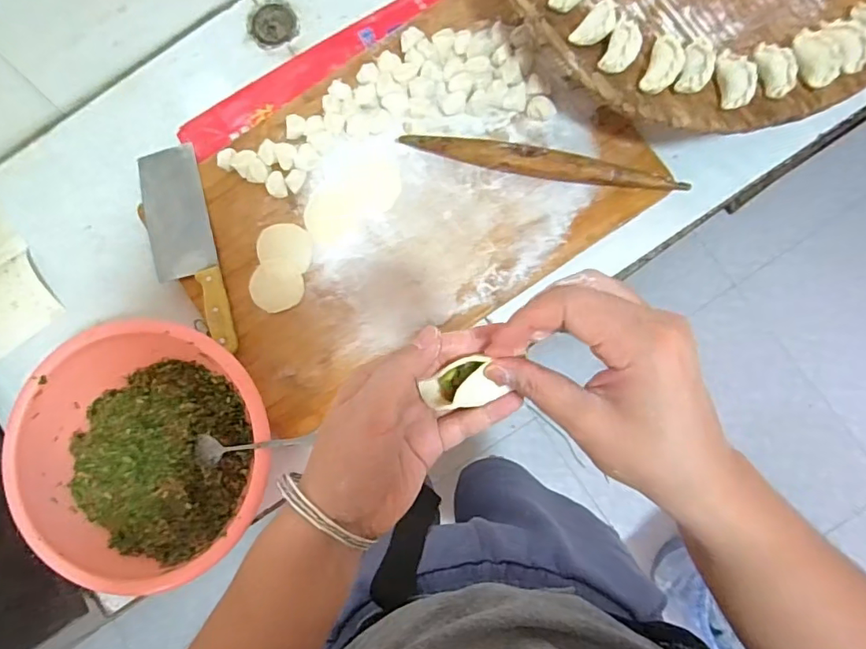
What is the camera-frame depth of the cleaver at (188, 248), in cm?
65.5
